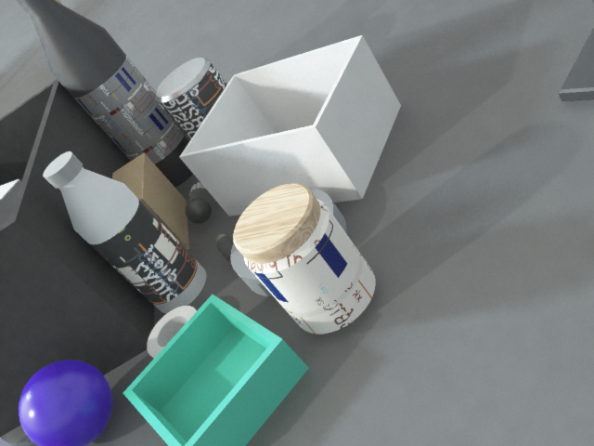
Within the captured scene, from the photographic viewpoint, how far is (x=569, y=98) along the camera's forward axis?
522 mm

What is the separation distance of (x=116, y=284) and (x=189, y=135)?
8.24 inches

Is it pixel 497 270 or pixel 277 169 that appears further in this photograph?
pixel 277 169

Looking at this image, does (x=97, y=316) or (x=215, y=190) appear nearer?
(x=97, y=316)

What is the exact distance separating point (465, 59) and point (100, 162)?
0.398 metres

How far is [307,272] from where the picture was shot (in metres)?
0.444

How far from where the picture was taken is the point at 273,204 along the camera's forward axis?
0.463 m

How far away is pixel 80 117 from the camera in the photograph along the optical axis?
73.3 centimetres

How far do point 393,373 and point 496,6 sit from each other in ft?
1.447

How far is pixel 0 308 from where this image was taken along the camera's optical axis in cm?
54.3

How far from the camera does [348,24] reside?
2.808 ft

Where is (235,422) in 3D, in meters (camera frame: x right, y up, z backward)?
(-0.042, -0.136, -0.448)

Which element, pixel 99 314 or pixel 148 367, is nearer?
pixel 148 367

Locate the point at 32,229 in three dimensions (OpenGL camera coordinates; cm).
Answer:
(-20.8, -0.5, -51.8)

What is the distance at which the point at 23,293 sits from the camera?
1.769ft

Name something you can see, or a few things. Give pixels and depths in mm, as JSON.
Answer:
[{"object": "tray", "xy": [210, 377], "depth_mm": 521}, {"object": "bin", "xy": [290, 104], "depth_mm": 705}]

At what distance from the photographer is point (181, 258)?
0.601 metres

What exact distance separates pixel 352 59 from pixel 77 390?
0.363 meters
